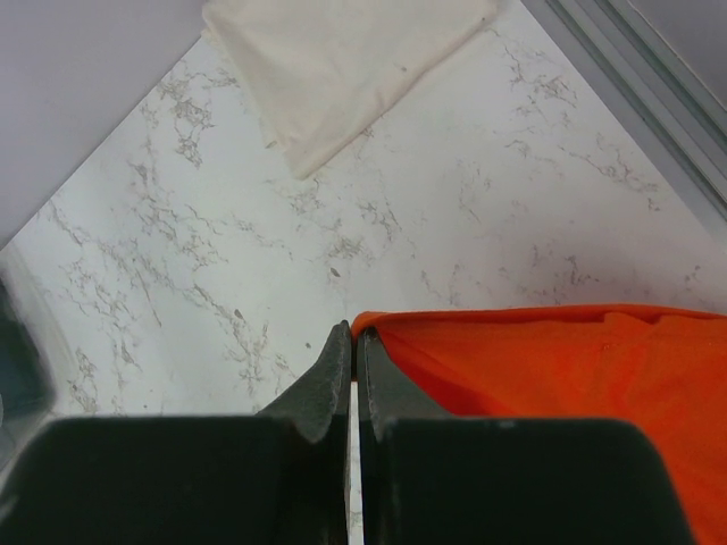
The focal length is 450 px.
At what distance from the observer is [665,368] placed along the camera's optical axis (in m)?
0.290

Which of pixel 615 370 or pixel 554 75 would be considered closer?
pixel 615 370

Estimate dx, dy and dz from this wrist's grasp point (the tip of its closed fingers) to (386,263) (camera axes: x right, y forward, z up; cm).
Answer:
(2.6, 27.7, 3.0)

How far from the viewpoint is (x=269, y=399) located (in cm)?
47.4

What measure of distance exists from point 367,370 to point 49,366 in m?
0.699

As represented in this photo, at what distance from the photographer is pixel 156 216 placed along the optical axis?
0.553 meters

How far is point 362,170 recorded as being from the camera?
440mm

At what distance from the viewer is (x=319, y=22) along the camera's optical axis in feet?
1.454

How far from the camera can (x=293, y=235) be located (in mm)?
470

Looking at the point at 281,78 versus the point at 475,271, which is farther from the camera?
the point at 281,78

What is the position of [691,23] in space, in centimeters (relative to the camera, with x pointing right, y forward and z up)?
(25.3, 33.8, 19.2)

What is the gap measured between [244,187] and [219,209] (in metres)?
0.042

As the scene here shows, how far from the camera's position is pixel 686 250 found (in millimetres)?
329

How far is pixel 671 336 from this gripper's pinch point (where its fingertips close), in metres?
0.251

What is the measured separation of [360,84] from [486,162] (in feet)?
0.468

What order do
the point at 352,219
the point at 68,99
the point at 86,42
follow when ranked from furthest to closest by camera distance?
the point at 68,99 > the point at 86,42 > the point at 352,219

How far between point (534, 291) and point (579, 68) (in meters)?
0.190

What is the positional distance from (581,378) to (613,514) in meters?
0.306

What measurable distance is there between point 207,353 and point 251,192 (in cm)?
19.2

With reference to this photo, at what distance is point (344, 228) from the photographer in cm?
44.6

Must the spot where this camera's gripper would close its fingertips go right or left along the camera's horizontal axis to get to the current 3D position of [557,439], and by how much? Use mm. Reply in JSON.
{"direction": "right", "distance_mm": 17}

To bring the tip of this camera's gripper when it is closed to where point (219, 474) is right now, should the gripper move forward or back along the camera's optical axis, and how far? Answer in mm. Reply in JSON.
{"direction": "back", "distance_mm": 117}

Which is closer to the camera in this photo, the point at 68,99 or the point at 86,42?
the point at 86,42

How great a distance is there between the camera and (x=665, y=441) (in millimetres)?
296

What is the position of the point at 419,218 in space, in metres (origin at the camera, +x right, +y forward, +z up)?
(0.054, 0.415, 0.051)

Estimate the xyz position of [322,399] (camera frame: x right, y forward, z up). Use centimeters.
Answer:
(-0.8, 8.6, -2.4)

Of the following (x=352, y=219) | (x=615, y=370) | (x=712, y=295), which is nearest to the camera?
(x=615, y=370)
